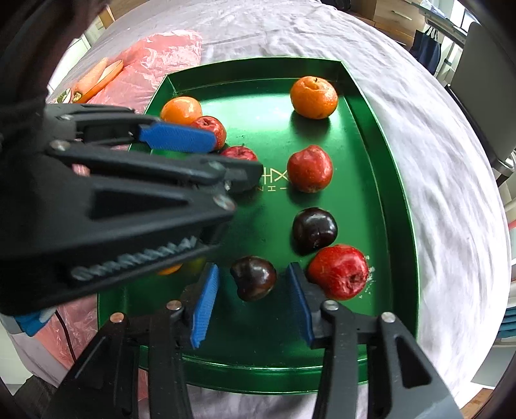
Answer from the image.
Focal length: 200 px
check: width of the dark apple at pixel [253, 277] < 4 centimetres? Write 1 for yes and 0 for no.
1
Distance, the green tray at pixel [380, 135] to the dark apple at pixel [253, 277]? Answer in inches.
approximately 5.6 inches
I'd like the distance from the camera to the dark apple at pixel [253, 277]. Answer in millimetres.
approximately 107 millimetres
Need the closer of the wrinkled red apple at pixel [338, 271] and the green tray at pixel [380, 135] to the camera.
the wrinkled red apple
